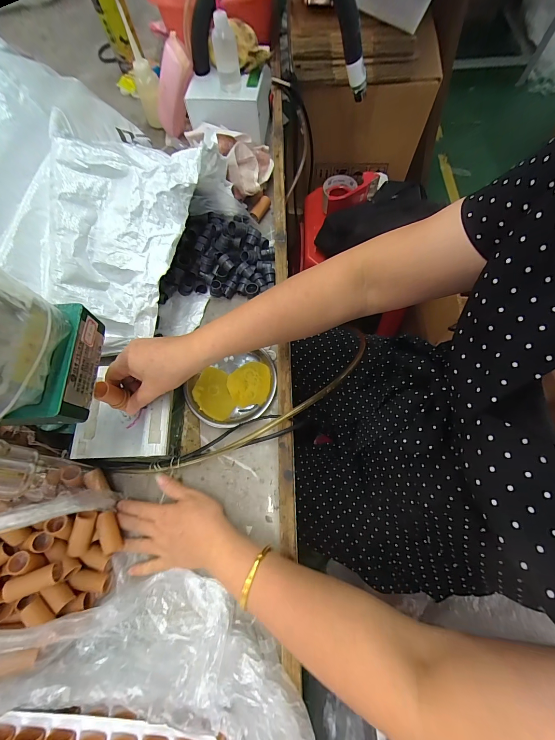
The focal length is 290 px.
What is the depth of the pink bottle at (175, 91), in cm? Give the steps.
Endpoints: (178, 38), (167, 135)
Real span: about 19.1 cm
Span in pixels = sqrt((178 - 167)^2 + (135 - 38)^2) = 98 px
Distance from the camera = focal length * real span / span in pixels = 290 * 19.1 / 98 = 56.5 cm
